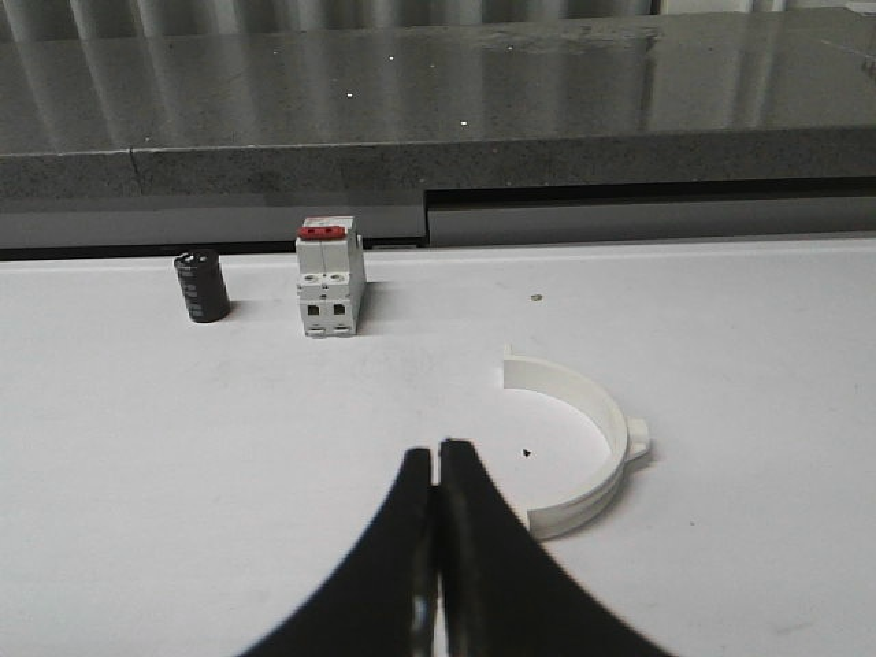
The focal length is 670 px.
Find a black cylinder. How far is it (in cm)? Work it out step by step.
Pixel: (199, 273)
Endpoints: (194, 251), (211, 320)
Span in the image = sqrt((211 - 194)**2 + (320 - 251)**2) = 71 px
Real span ~ 5.1 cm
Depth = focal length * real span / span in the image = 670 * 5.1 / 71 = 48.1 cm
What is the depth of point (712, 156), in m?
0.519
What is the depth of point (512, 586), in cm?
7.2
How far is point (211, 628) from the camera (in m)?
0.284
